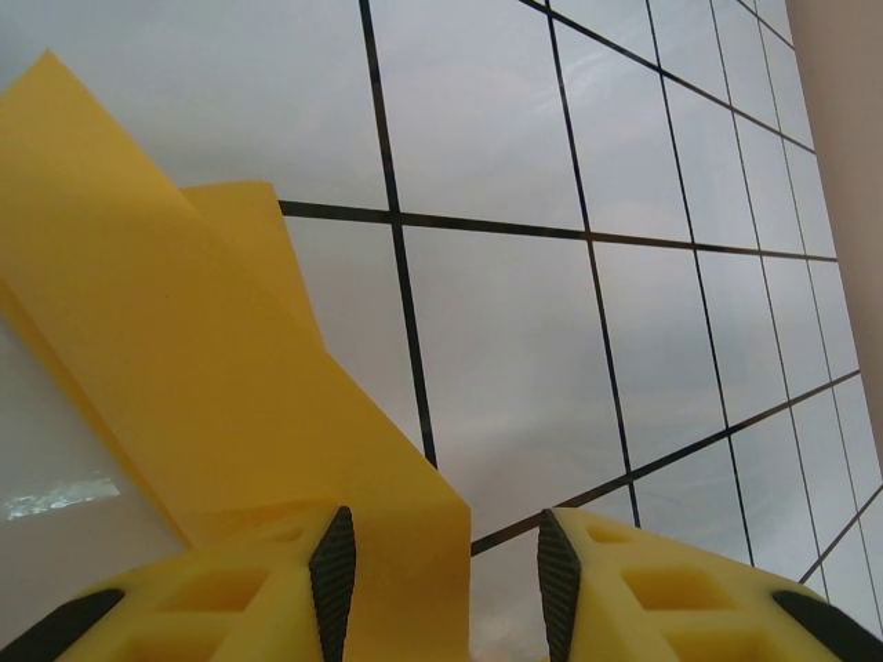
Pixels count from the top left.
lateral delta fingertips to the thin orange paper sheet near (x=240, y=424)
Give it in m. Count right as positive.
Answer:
-0.044
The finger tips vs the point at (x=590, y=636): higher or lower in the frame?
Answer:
higher
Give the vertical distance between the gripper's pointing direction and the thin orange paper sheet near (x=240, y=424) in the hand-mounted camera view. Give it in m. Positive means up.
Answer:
0.003
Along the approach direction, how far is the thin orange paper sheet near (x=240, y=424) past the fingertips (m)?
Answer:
0.027
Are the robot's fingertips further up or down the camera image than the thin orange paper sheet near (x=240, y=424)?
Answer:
down
